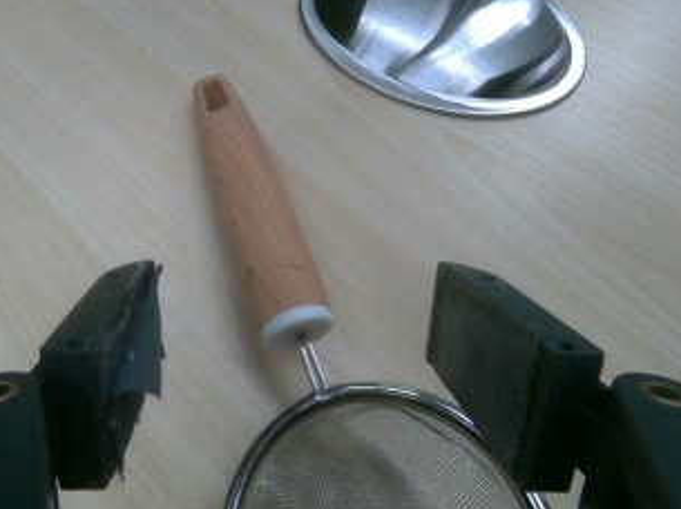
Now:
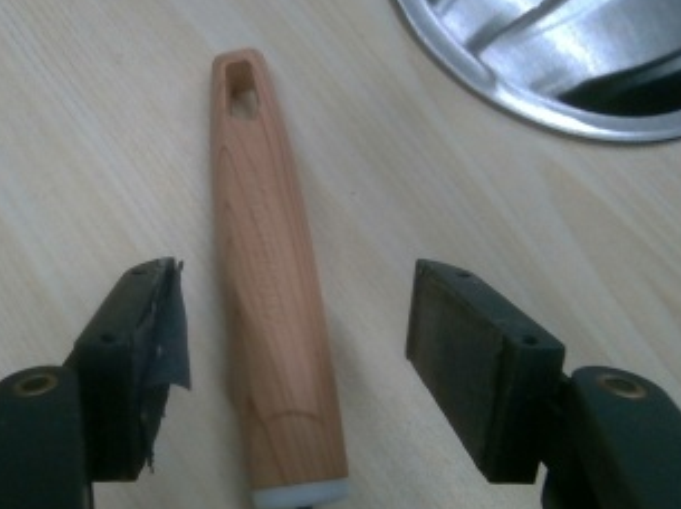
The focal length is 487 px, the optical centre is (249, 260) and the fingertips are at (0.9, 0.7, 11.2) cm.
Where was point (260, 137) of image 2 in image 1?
[234, 120]
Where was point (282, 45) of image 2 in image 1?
[241, 78]
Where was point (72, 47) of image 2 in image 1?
[88, 92]
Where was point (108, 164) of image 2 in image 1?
[123, 159]
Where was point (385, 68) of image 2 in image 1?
[316, 85]
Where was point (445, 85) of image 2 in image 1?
[362, 92]
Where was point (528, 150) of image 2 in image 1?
[431, 126]
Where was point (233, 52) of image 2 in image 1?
[206, 78]
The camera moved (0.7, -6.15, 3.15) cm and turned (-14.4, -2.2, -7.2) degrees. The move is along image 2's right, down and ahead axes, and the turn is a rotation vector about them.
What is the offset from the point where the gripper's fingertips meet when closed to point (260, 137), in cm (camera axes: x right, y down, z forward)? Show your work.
In image 1: (234, 120)
Lens distortion: small
With the camera's turn undone = (234, 120) rotated by (14.4, 2.2, 7.2) degrees = (280, -26)
Parallax in y = -26 - 137 = -163 px
Pixels from centre = -26 - 260 = -286 px
Depth = (focal length * move down - pixels from centre * move ahead) / parallax = (487 * (-6.15) - (-286) * 3.15) / (-163) = (-2995.05 - (-900.9)) / (-163) = -2094.15 / (-163) = 12.8 cm
Right of the camera = (x - centre x) * depth / focal length = (260 - 249) * 12.8 / 487 = 0.3 cm
Down from the camera = (y - centre y) * depth / focal length = (137 - 260) * 12.8 / 487 = -3.2 cm
From the fingertips = (right, down, depth) - fingertips = (0.3, -3.2, 12.8) - (0.9, 0.7, 11.2) = (-0.6, -3.9, 1.6) cm
Between the fingers? no
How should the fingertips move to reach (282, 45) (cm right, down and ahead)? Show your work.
In image 1: (241, 78)
Lens distortion: small
With the camera's turn undone = (241, 78) rotated by (14.4, 2.2, 7.2) degrees = (295, -78)
Parallax in y = -78 - 45 = -123 px
Pixels from centre = -78 - 260 = -338 px
Depth = (focal length * move down - pixels from centre * move ahead) / parallax = (487 * (-6.15) - (-338) * 3.15) / (-123) = (-2995.05 - (-1064.7)) / (-123) = -1930.35 / (-123) = 15.7 cm
Right of the camera = (x - centre x) * depth / focal length = (282 - 249) * 15.7 / 487 = 1.1 cm
Down from the camera = (y - centre y) * depth / focal length = (45 - 260) * 15.7 / 487 = -6.9 cm
From the fingertips = (right, down, depth) - fingertips = (1.1, -6.9, 15.7) - (0.9, 0.7, 11.2) = (0.2, -7.6, 4.5) cm
Between the fingers? no
